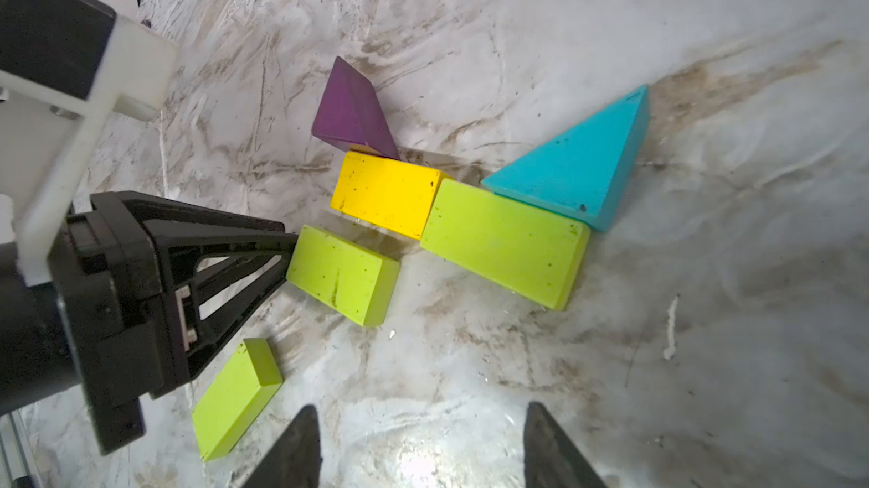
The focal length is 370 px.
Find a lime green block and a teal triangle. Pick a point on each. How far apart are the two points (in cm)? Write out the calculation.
Lime green block: at (516, 243), depth ≈ 13.6 cm
Teal triangle: at (571, 178), depth ≈ 11.6 cm
Difference in the image plane ≈ 2.4 cm
Depth difference = 13.6 - 11.6 = 2.0 cm
Distance = √(difference in the image plane² + depth difference²) = √(2.4² + 2.0²) = 3.1 cm
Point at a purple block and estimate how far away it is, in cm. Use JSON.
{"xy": [350, 125], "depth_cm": 17.5}
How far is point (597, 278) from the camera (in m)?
0.133
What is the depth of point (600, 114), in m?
0.116
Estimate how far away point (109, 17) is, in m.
0.122
